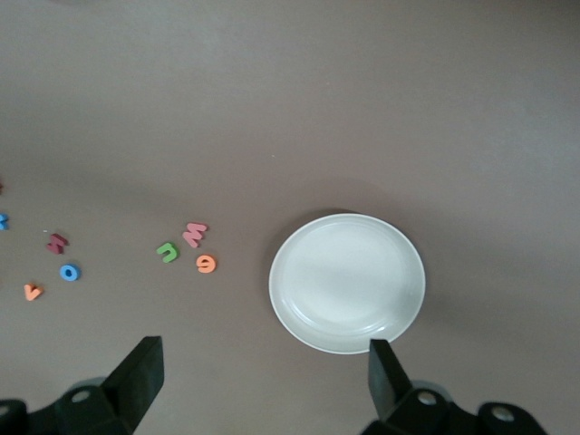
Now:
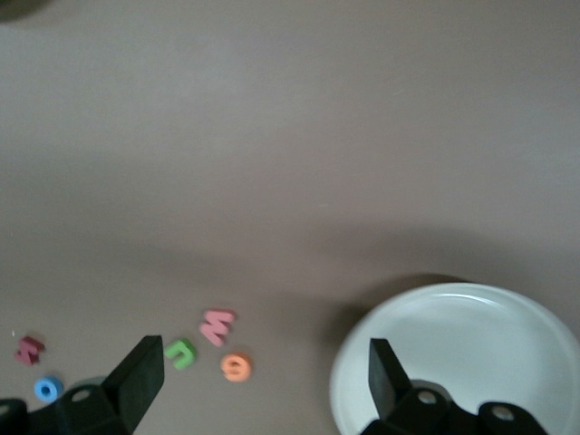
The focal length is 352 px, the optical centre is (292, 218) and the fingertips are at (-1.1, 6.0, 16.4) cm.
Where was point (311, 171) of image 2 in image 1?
[265, 132]
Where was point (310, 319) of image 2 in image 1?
[258, 233]
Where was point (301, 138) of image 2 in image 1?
[260, 107]
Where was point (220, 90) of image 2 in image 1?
[207, 67]
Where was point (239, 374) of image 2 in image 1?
[207, 268]
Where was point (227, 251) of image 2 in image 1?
[204, 183]
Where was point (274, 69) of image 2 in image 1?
[246, 56]
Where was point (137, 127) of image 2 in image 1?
[145, 88]
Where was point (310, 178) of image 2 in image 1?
[264, 136]
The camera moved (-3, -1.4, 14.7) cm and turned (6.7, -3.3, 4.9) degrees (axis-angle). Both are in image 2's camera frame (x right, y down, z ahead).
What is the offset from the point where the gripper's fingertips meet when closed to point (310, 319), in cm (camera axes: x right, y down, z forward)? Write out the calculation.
Same point in image 1: (258, 233)
Lens distortion: small
Without the rotation = (258, 233) rotated by (-6.7, 3.3, -4.9) degrees = (281, 276)
Parallax in y = 276 - 319 = -43 px
Pixels from centre = 276 - 218 = 58 px
Depth = (focal length * move down - pixels from centre * move ahead) / parallax = (352 * (-1.4) - 58 * 14.7) / (-43) = (-492.8 - 852.6) / (-43) = -1345.4 / (-43) = 31.3 cm
Right of the camera = (x - centre x) * depth / focal length = (310 - 292) * 31.3 / 352 = 1.6 cm
Down from the camera = (y - centre y) * depth / focal length = (319 - 218) * 31.3 / 352 = 9.0 cm
From the fingertips = (right, down, depth) - fingertips = (1.6, 9.0, 31.3) - (-1.1, 6.0, 16.4) = (2.7, 3.0, 14.9) cm
If I closed now, would that point be between the fingertips? no
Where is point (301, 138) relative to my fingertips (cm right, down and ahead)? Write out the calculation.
Same point in image 1: (260, 107)
Lens distortion: small
Without the rotation = (260, 107) rotated by (-6.7, 3.3, -4.9) degrees = (274, 153)
Parallax in x = 274 - 301 = -27 px
Pixels from centre = 274 - 292 = -18 px
Depth = (focal length * move right - pixels from centre * move ahead) / parallax = (352 * (-3) - (-18) * 14.7) / (-27) = (-1056 - (-264.6)) / (-27) = -791.4 / (-27) = 29.3 cm
Right of the camera = (x - centre x) * depth / focal length = (301 - 292) * 29.3 / 352 = 0.7 cm
Down from the camera = (y - centre y) * depth / focal length = (138 - 218) * 29.3 / 352 = -6.7 cm
From the fingertips = (right, down, depth) - fingertips = (0.7, -6.7, 29.3) - (-1.1, 6.0, 16.4) = (1.8, -12.7, 12.9) cm
If I closed now, would that point be between the fingertips? no
